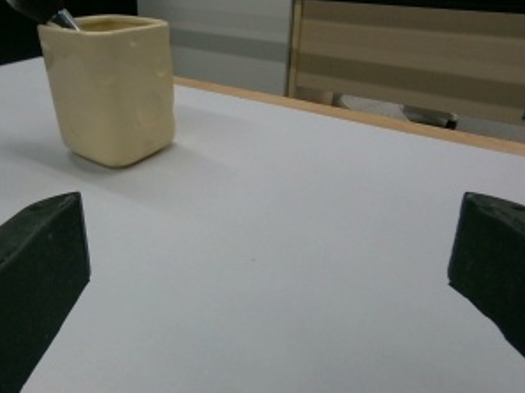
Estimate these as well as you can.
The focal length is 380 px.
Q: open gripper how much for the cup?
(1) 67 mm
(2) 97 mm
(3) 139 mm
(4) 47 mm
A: (2) 97 mm
